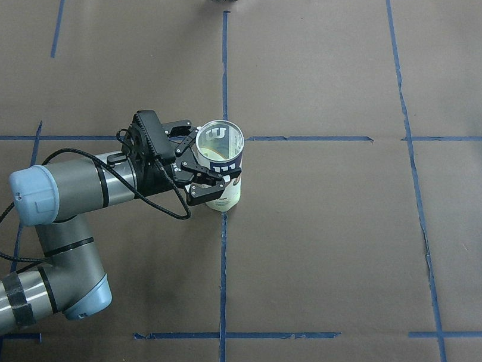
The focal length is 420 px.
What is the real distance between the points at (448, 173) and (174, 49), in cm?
66.8
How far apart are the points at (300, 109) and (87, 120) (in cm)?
46.7
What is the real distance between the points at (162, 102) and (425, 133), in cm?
57.8
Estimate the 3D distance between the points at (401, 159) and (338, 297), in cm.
32.8
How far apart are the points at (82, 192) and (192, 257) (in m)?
0.312
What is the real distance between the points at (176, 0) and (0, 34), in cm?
42.4
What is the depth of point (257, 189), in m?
0.857
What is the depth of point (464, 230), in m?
0.828
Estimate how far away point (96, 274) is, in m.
0.635
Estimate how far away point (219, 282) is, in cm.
78.9
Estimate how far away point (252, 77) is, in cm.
95.4
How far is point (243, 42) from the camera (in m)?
0.984
